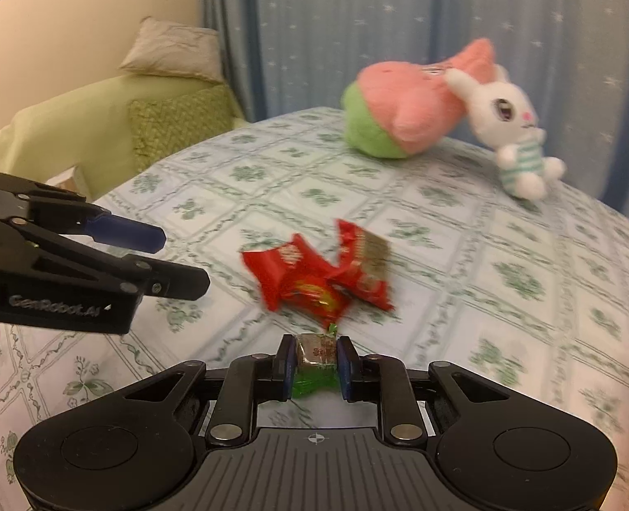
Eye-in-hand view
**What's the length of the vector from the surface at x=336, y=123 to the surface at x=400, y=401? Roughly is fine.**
55 cm

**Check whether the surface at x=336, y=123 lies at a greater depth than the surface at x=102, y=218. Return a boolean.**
true

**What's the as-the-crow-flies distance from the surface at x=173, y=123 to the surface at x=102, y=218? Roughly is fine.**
103 cm

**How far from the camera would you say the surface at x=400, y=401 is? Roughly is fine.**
7 cm

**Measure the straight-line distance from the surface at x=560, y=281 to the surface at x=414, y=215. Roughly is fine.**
16 cm

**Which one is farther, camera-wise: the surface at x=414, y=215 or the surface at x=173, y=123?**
the surface at x=173, y=123

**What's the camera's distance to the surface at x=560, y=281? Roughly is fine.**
22 cm

